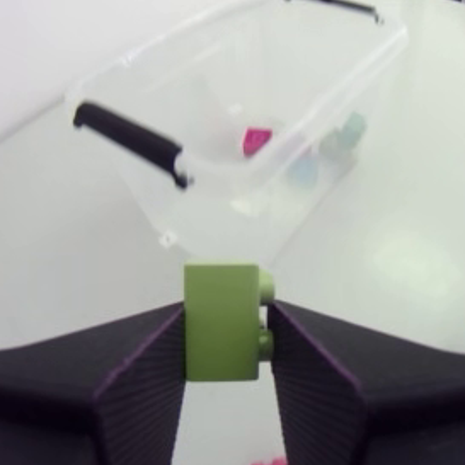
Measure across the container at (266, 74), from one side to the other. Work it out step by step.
Actual span ≈ 22.9 cm
Opposite edges: (198, 19), (326, 192)
Apparent span = √((326 - 198)² + (192 - 19)²) = 215 px
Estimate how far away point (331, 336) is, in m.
0.07
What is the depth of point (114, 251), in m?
0.40
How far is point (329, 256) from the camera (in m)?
0.37
